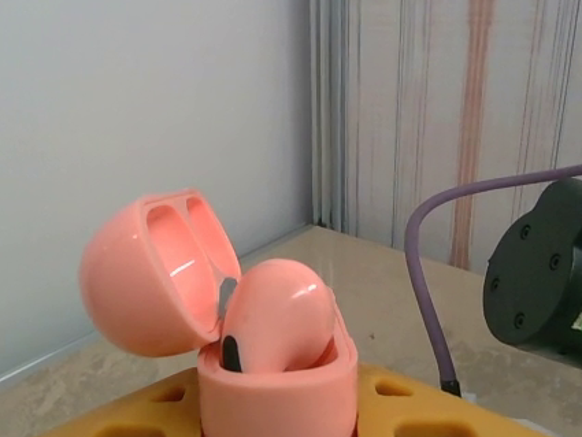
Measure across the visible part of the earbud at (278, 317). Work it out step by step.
Actual size ≈ 1.4 cm
Endpoints: (227, 311), (333, 324)
Apparent size = sqrt((333 - 227)^2 + (324 - 311)^2) = 107 px
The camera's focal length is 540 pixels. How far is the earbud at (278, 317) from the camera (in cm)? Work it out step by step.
Depth = focal length * actual size / apparent size = 540 * 1.4 / 107 = 7.1 cm
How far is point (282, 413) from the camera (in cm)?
6.1
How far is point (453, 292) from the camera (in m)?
0.708
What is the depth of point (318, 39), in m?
0.886
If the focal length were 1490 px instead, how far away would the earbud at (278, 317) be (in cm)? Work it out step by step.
Depth = focal length * actual size / apparent size = 1490 * 1.4 / 107 = 19.5 cm
